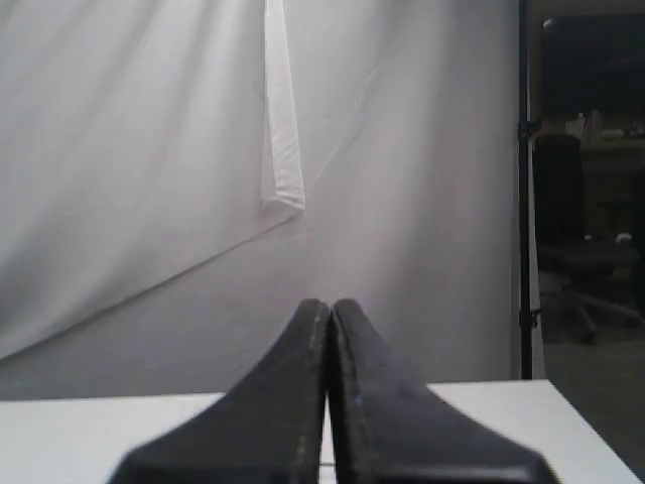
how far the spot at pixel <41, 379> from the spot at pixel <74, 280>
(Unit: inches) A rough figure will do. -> Estimated: 10 inches.
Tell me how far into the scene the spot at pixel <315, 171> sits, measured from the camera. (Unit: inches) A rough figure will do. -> 47 inches.
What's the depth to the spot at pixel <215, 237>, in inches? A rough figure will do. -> Close to 47 inches.
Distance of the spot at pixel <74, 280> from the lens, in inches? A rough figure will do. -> Close to 45 inches.
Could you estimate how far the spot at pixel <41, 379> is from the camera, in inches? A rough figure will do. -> Maybe 46 inches.
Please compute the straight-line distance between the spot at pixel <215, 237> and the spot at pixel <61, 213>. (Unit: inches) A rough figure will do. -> That's roughly 13 inches.
